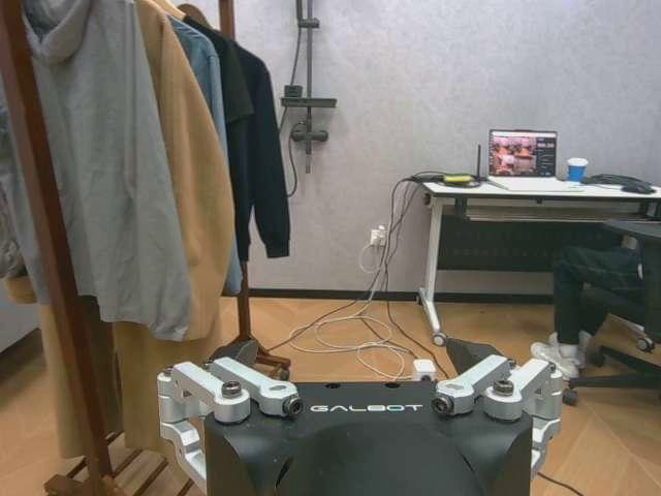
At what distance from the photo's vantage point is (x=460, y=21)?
77.54 inches

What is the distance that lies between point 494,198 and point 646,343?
3.386 feet

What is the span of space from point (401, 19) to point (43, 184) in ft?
5.921

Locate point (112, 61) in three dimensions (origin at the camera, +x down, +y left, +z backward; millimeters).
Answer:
(-330, 381, -696)

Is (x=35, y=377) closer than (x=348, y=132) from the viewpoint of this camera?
Yes

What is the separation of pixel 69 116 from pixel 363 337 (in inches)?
61.15

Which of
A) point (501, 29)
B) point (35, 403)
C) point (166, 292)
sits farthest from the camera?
point (501, 29)

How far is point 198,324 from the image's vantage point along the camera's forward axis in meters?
0.823

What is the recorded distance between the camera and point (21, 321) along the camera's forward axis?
63.94 inches

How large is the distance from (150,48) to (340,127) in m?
1.470

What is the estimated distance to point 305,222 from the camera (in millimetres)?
2286

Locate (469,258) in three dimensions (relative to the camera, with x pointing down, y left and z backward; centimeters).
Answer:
(3.0, -71.6, -213.7)

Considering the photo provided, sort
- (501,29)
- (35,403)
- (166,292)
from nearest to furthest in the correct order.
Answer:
(166,292)
(35,403)
(501,29)

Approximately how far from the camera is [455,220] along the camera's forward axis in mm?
2079

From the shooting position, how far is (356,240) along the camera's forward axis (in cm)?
231.5

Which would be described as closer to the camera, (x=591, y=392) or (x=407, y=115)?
(x=591, y=392)

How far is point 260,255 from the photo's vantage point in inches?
91.70

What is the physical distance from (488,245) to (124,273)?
1.794 m

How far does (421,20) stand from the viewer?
6.470 feet

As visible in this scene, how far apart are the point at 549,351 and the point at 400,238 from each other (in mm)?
934

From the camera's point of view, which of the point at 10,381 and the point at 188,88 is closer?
the point at 188,88

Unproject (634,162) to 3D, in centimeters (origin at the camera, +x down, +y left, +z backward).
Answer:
(-48.4, -161.4, -216.3)

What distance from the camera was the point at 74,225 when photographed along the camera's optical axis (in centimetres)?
83.6
